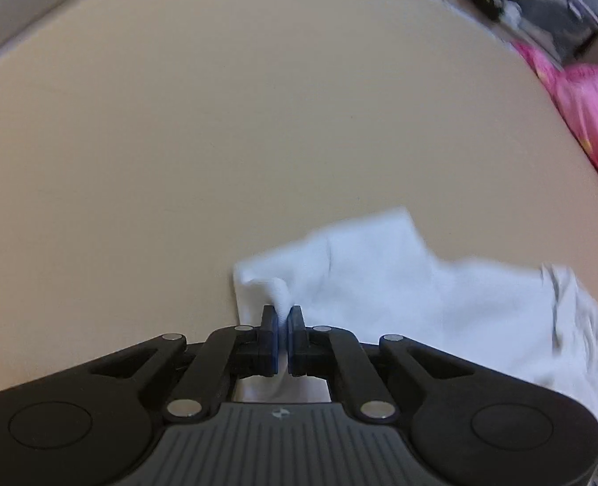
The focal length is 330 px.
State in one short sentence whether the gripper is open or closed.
The gripper is closed, with its fingertips pinched together.
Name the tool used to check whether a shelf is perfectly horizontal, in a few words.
A spirit level
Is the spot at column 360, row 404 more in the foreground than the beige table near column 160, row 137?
yes
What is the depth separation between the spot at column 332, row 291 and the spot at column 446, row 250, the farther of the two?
0.061 metres
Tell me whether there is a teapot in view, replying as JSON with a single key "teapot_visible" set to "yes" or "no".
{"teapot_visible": "no"}
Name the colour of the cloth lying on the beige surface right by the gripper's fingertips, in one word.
White
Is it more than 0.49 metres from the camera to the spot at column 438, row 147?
no
